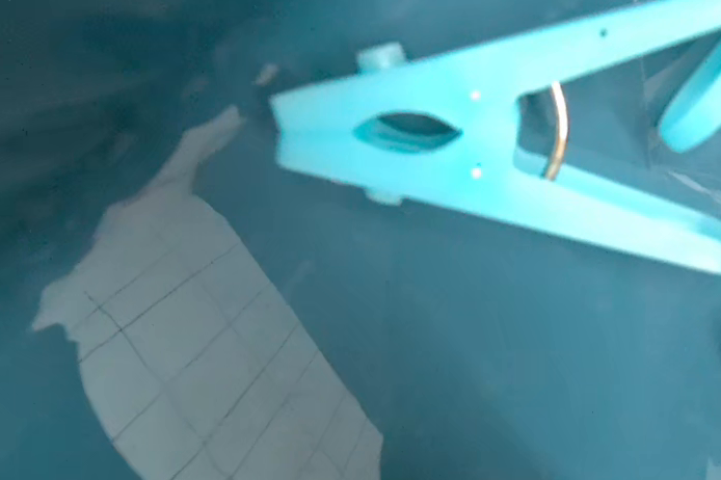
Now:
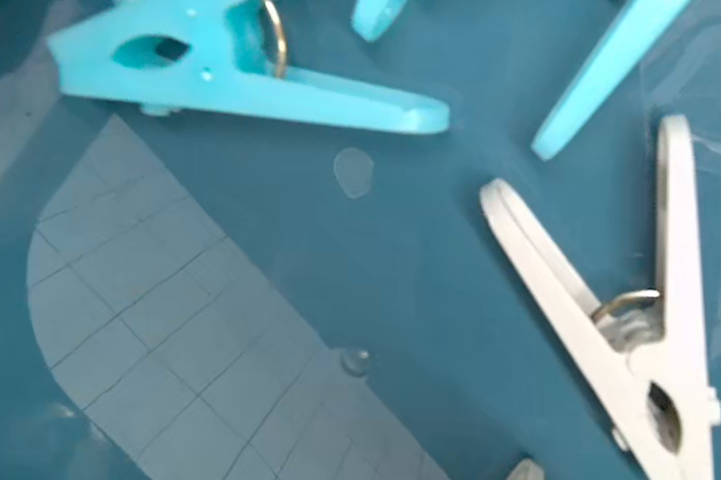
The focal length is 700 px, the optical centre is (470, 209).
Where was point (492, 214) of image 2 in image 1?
out of view
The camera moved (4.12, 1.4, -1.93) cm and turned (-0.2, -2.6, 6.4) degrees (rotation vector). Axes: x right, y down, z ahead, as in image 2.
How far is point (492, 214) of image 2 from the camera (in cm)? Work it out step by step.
Same point in image 1: out of view, so can't triangulate
Depth by eye ≈ 10.8 cm
